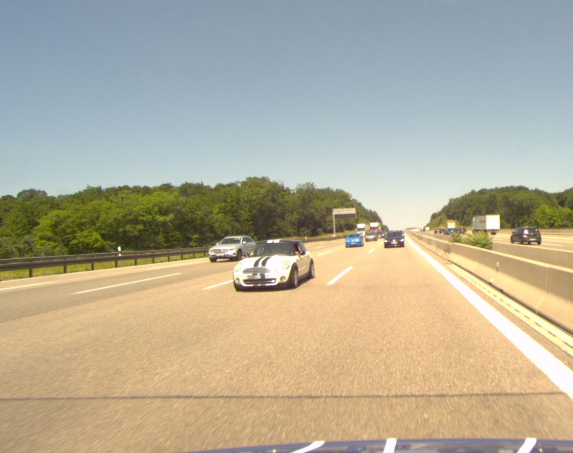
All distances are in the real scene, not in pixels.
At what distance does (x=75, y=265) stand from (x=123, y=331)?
19099 millimetres

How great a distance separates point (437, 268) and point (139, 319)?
9.70m

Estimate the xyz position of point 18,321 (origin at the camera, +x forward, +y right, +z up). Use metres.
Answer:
(10.23, -5.24, -1.99)

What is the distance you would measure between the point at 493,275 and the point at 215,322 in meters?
6.69

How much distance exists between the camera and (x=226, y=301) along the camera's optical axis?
10999 mm

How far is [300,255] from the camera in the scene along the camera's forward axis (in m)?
14.3

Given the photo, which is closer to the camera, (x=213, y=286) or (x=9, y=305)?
(x=9, y=305)

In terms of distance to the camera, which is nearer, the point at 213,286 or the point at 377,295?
the point at 377,295

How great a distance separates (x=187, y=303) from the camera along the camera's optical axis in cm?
1112

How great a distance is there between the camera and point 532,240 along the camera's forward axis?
27364 mm

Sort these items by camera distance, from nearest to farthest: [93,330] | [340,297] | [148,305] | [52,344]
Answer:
[52,344] → [93,330] → [340,297] → [148,305]

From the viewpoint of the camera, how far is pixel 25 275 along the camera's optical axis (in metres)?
26.3

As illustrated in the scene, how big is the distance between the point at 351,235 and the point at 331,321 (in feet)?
122

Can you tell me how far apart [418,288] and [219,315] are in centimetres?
490

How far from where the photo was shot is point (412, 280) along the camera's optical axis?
39.1ft

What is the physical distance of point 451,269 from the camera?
13840 millimetres

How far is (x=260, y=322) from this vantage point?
8009 millimetres

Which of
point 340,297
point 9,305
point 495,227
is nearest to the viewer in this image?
point 340,297

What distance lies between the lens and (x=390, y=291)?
10709 mm

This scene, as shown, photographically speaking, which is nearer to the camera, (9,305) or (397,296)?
(397,296)

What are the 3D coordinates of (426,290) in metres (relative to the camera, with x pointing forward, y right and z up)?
(9.97, 3.62, -1.62)

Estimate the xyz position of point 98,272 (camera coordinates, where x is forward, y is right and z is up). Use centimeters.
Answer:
(2548, -947, -248)

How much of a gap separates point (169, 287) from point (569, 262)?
1229 centimetres
